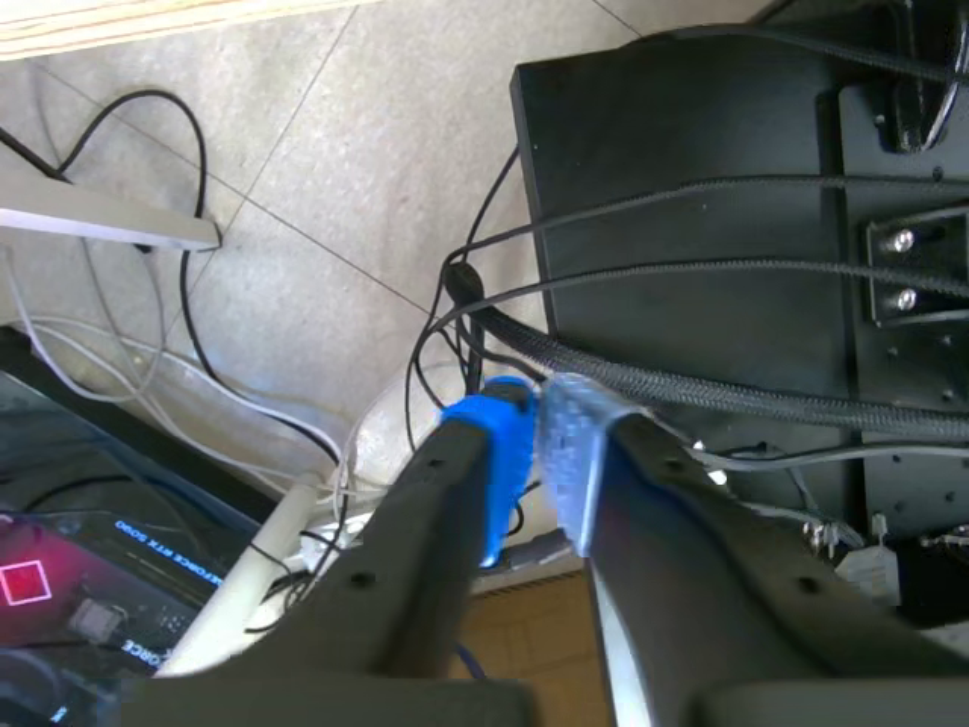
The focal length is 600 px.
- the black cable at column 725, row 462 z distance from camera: 293 mm
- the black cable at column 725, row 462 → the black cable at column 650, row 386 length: 52 mm
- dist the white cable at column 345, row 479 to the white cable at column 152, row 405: 275 mm
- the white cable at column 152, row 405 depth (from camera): 789 mm
